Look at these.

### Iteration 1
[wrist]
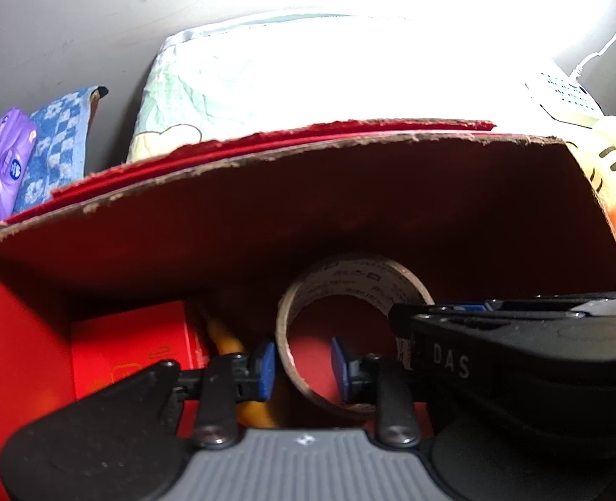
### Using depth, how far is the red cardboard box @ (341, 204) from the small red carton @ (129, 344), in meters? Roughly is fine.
0.13 meters.


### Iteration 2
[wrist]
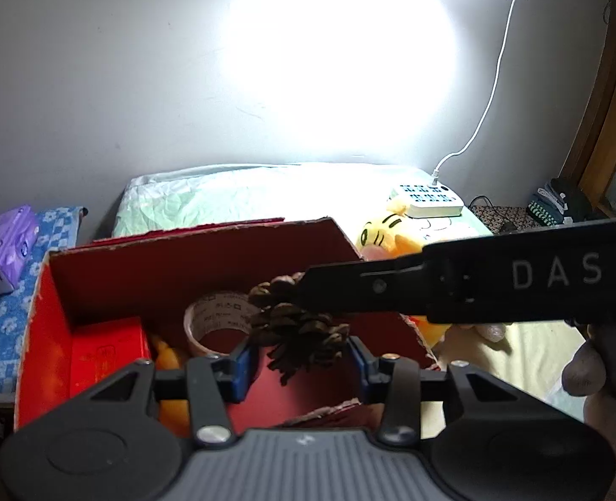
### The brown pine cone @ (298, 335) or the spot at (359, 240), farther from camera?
The spot at (359, 240).

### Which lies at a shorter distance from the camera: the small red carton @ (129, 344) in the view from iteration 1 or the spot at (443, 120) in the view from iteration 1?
The spot at (443, 120) in the view from iteration 1.

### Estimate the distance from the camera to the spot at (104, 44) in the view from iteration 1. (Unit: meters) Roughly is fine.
0.34 meters.

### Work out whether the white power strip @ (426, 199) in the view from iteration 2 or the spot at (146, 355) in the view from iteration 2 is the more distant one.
The white power strip @ (426, 199) in the view from iteration 2.

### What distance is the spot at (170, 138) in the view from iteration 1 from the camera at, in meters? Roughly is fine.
0.27 meters.

